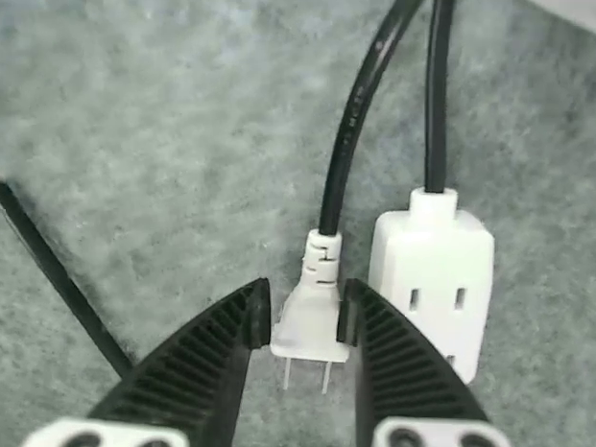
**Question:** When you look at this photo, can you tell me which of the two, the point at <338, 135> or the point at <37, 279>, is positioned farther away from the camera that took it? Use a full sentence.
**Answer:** In this photo, of the point at <338, 135> and the point at <37, 279>, the more distant one is the point at <37, 279>.

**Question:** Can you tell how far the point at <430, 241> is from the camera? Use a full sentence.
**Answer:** The camera is separated from the point at <430, 241> by 12.5 centimeters.

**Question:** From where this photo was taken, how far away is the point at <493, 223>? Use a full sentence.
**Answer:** From the lens, the point at <493, 223> is about 14.2 centimeters away.

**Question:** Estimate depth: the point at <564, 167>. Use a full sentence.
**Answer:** The camera's distance to the point at <564, 167> comes out to 13.7 centimeters.

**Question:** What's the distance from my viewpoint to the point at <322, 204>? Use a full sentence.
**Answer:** The z-distance from the camera to the point at <322, 204> is 12.9 centimeters.

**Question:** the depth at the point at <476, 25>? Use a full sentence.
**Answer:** In this image, the depth of the point at <476, 25> is roughly 12.0 centimeters.

